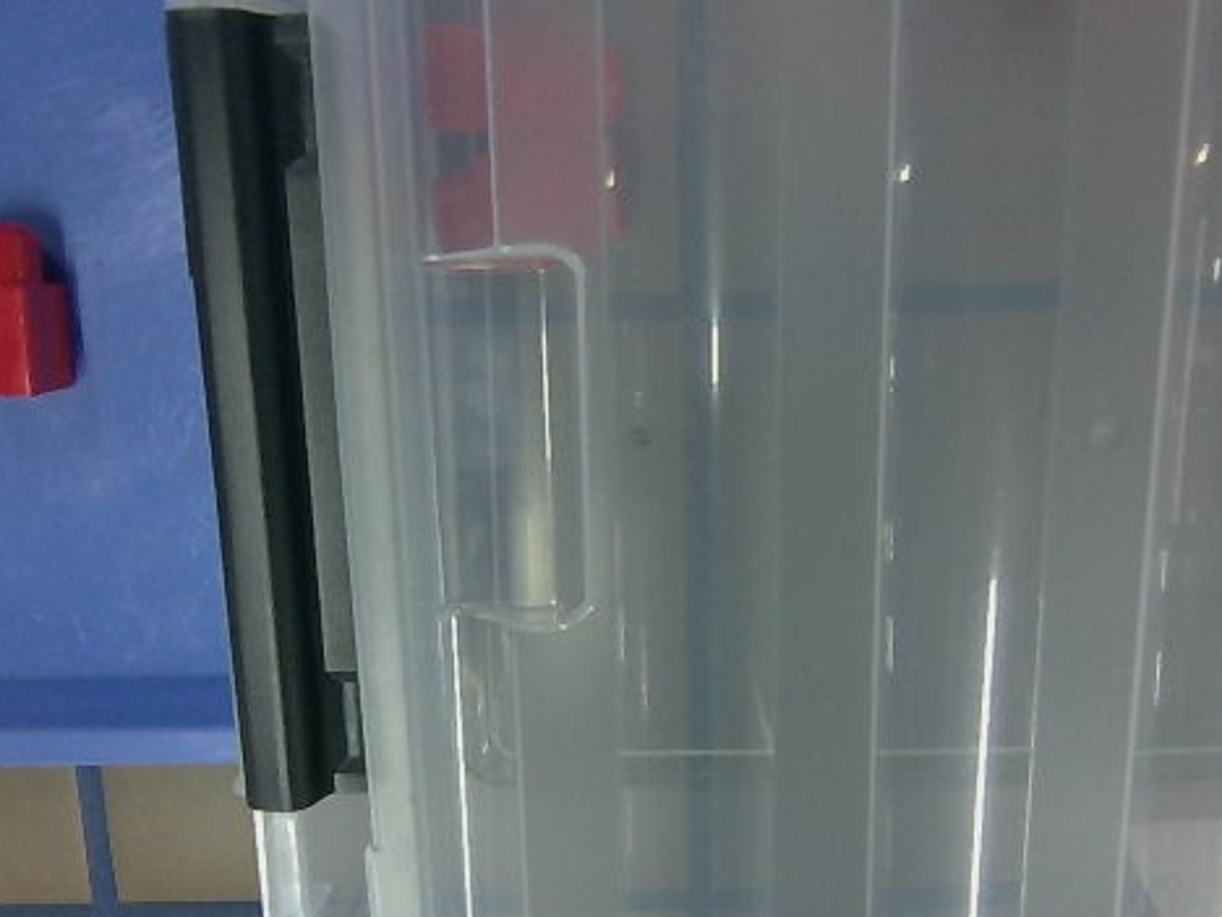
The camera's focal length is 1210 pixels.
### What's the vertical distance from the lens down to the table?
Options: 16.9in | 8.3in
16.9in

